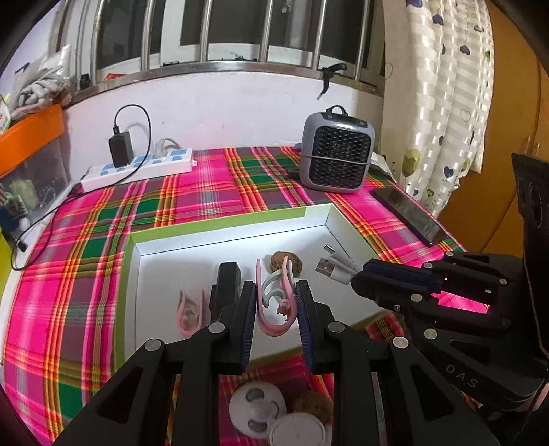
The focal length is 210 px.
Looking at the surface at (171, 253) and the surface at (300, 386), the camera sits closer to the surface at (300, 386).
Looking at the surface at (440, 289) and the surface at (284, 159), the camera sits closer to the surface at (440, 289).
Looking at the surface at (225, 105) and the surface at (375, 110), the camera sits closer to the surface at (225, 105).
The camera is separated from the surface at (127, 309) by 14.1 cm.
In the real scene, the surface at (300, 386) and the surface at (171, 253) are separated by 18.7 cm, point to point.
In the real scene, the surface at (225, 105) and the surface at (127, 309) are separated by 45.9 cm, point to point.
